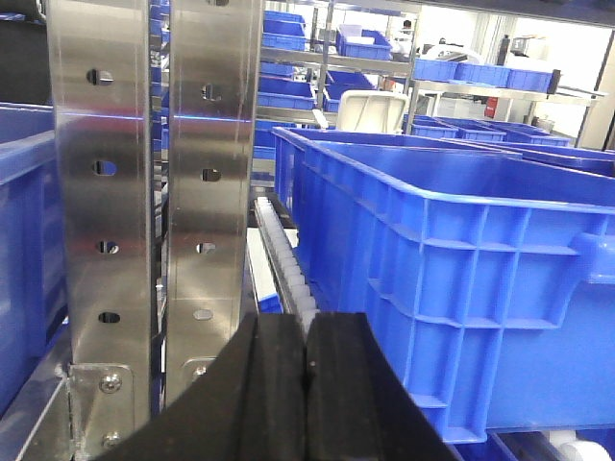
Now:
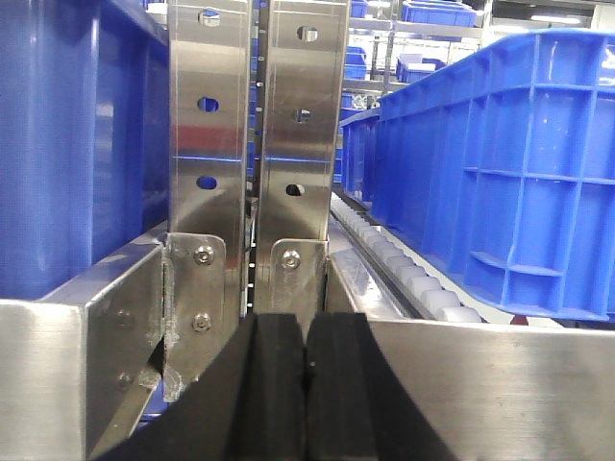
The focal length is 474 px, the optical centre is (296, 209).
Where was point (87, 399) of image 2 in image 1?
out of view
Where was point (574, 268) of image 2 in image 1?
[458, 393]
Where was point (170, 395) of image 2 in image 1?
out of view
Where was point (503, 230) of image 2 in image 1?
[397, 360]
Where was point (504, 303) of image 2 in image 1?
hidden
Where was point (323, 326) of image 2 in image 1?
on the gripper
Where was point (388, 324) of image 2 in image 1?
out of view
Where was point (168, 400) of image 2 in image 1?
out of view
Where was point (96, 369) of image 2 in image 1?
out of view
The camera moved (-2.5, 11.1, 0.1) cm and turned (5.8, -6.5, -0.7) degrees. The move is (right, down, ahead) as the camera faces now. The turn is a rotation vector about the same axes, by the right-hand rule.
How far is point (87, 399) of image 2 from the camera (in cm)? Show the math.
Match in image 1: out of view, so can't triangulate
Depth ≈ 19.3 cm
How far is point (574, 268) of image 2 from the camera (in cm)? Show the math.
Match in image 1: (458, 393)
Lens distortion: small
Corrected for the turn = (458, 393) rotated by (-5.8, 6.5, 0.7) degrees = (528, 464)
Parallax in y = 464 - 268 = 196 px
Pixels from centre = 464 - 209 = 255 px
Depth = (focal length × move down - pixels from centre × move ahead) / parallax = (474 × 11.1 - 255 × 0.1) / 196 = (5261.4 - 25.5) / 196 = 5235.9 / 196 = 26.7 cm
